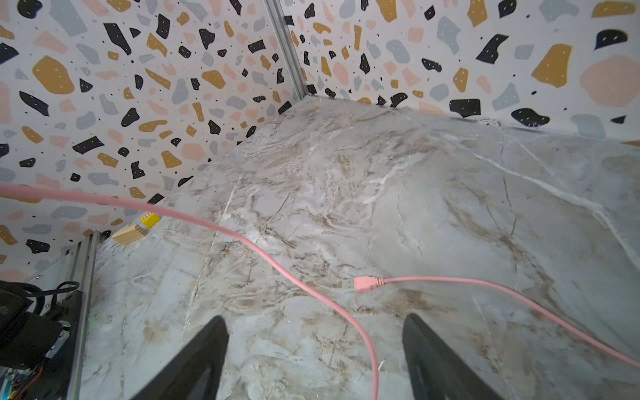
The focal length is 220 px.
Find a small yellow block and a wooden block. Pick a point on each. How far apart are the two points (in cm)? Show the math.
Small yellow block: pixel (150, 218), depth ≈ 52.4 cm
Wooden block: pixel (130, 234), depth ≈ 49.7 cm
Difference across the image ≈ 3.8 cm
Depth difference = 52.4 - 49.7 = 2.7 cm
Total distance = sqrt(difference across the image^2 + depth difference^2) = sqrt(3.8^2 + 2.7^2) = 4.7 cm
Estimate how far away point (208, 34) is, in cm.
60.1
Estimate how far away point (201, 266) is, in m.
0.385
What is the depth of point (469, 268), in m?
0.248
